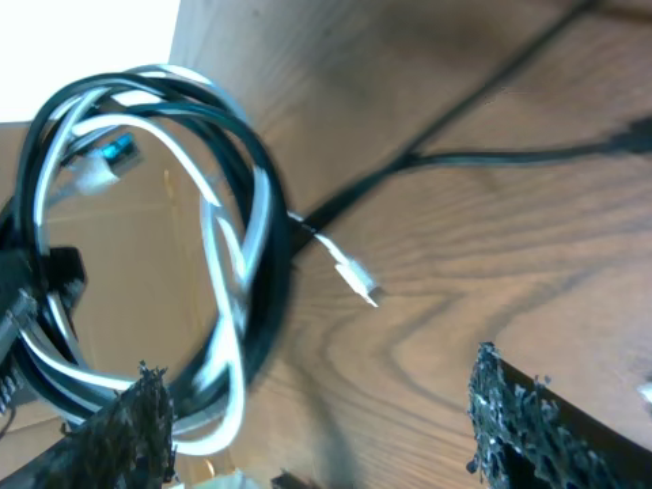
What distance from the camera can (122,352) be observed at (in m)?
0.886

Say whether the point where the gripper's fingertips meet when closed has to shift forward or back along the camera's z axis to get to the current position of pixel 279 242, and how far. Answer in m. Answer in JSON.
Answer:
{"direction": "forward", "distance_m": 0.031}

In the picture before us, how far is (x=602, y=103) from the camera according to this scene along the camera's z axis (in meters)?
0.173

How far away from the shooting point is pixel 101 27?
699 millimetres

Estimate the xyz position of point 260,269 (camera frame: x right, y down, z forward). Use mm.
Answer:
(-19, 7, 124)

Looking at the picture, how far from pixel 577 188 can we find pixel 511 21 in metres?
0.081

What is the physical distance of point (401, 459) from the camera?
34.4 centimetres

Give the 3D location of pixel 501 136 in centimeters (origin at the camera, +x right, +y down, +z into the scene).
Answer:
(8.4, -5.2, 21.4)

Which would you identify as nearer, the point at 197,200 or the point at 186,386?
the point at 186,386

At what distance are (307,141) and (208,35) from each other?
299mm

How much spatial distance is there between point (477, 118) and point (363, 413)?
269mm

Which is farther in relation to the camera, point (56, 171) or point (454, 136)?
point (454, 136)

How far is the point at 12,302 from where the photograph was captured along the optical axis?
0.436ft

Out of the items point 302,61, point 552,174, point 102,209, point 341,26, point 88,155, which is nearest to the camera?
point 88,155

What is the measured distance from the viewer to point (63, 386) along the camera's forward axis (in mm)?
143

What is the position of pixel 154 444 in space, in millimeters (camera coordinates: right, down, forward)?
(-34, 39, 85)

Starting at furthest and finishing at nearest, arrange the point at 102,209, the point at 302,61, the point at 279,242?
the point at 102,209 > the point at 302,61 > the point at 279,242

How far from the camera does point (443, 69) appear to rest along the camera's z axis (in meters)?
0.239

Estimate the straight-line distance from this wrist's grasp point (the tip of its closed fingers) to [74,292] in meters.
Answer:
0.098

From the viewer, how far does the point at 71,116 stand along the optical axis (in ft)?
0.452

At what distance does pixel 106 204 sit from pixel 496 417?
98.8 centimetres

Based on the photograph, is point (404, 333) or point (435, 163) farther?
point (404, 333)

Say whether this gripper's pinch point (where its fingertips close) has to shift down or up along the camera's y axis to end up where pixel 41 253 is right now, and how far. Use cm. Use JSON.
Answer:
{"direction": "up", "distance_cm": 3.1}

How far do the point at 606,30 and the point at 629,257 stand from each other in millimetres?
86

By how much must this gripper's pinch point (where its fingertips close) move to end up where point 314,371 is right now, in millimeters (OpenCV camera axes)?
(-8, 99, 367)

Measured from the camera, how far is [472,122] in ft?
0.747

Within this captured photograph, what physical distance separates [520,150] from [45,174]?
0.195m
